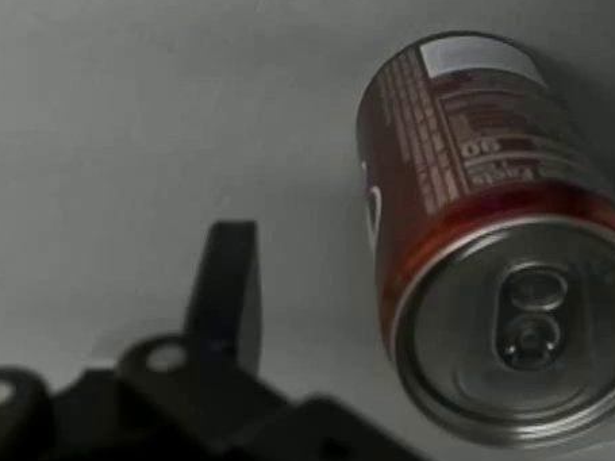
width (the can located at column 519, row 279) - 53 mm.
